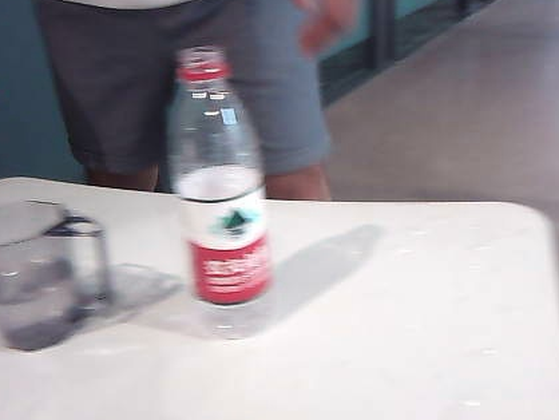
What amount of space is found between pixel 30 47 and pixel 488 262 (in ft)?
4.97

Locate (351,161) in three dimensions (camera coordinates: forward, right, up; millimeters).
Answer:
(2502, 296, 202)

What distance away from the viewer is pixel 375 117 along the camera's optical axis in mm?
2958

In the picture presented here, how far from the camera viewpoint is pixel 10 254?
45.4 cm

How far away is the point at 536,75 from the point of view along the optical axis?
3.26m

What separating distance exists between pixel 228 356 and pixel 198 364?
23 millimetres

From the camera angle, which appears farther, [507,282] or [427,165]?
[427,165]

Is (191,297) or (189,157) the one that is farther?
(191,297)

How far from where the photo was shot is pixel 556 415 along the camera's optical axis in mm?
395

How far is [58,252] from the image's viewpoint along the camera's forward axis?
0.47 meters

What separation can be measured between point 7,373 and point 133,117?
442 mm

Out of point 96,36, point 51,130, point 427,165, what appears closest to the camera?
point 96,36

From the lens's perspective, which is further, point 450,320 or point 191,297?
point 191,297

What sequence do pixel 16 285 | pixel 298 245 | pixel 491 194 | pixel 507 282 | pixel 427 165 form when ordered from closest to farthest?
1. pixel 16 285
2. pixel 507 282
3. pixel 298 245
4. pixel 491 194
5. pixel 427 165

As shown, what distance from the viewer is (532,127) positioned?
2642mm

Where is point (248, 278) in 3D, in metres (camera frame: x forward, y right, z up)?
(0.471, -0.024, -0.053)

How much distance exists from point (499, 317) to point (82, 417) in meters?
0.33

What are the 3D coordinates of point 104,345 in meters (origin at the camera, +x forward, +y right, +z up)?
(0.501, -0.142, -0.111)

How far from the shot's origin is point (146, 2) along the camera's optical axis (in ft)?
2.33

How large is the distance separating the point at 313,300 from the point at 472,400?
0.17 meters

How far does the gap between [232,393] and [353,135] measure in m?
2.38

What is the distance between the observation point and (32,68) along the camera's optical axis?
5.631 feet

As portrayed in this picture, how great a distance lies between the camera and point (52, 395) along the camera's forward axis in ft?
1.49
